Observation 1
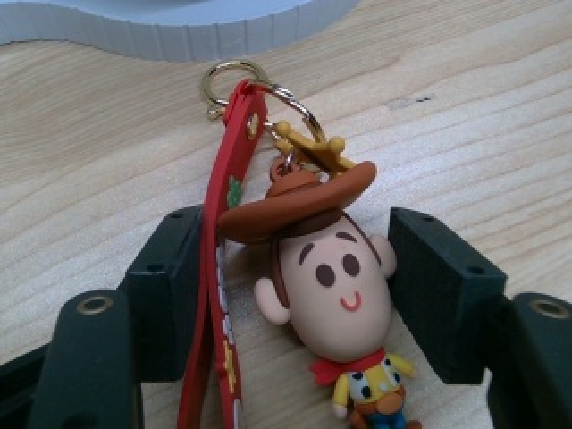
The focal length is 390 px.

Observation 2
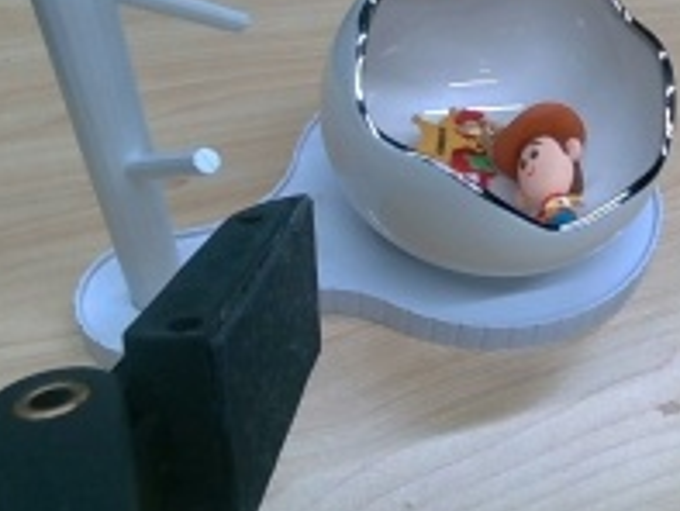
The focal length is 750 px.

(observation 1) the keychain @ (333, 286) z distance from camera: 8 cm
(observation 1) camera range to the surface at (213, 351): 9 cm
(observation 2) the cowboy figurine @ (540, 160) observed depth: 29 cm
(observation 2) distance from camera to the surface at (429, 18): 30 cm
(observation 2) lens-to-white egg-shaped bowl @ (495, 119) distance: 33 cm
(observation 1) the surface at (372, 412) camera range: 8 cm
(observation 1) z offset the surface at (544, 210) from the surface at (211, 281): 4 cm
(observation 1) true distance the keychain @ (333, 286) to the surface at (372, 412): 3 cm
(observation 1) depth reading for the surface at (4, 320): 10 cm
